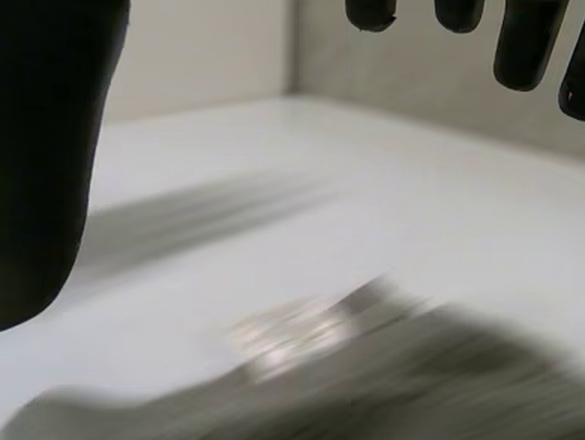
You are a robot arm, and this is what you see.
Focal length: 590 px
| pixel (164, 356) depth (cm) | 29.5 |
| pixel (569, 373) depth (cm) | 28.4 |
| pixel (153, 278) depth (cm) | 36.6 |
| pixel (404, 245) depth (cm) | 41.2 |
